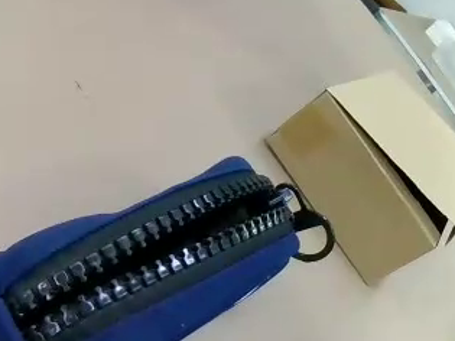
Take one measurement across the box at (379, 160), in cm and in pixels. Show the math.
Physical size: about 18.1 cm
Opposite edges: (328, 88), (440, 246)
Size in the image = sqrt((440 - 328)^2 + (246 - 88)^2) = 194 px
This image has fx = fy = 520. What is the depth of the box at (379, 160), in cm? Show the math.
Depth = focal length * physical size / size in the image = 520 * 18.1 / 194 = 48.5 cm
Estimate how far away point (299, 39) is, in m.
0.73
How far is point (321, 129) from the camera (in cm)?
49.1
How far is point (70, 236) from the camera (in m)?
0.21
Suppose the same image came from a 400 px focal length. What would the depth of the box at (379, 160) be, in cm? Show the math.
Depth = focal length * physical size / size in the image = 400 * 18.1 / 194 = 37.3 cm
